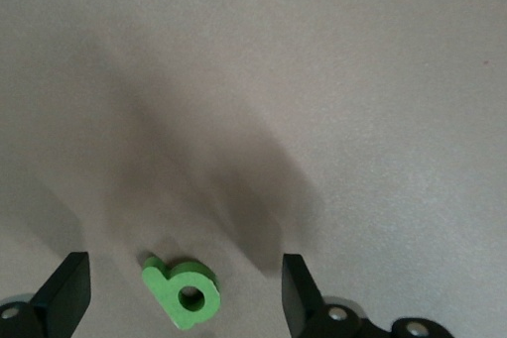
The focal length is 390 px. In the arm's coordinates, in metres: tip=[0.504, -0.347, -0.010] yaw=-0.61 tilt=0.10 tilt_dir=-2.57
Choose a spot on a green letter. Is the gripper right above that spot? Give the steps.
Green letter: pixel (183, 291)
Spot straight below the gripper: (185, 280)
Gap right in the image ≈ -0.001 m
Gap up in the image ≈ -0.004 m
Image right, in the arm's axes = (cos(yaw), sin(yaw)) = (cos(-0.61), sin(-0.61)) = (0.820, -0.573)
Image up, in the arm's axes = (-sin(yaw), cos(yaw)) = (0.573, 0.820)
Move = gap right · image right + gap up · image up = -0.001 · (0.820, -0.573) + (-0.004) · (0.573, 0.820) = (-0.003, -0.003) m
Target = tip + move = (0.504, -0.347) + (-0.003, -0.003) = (0.501, -0.350) m
Distance to move = √((-0.003)² + (-0.003)²) = 0.004 m
Lined up (within 0.02 m)? 0.004 < 0.02, so yes
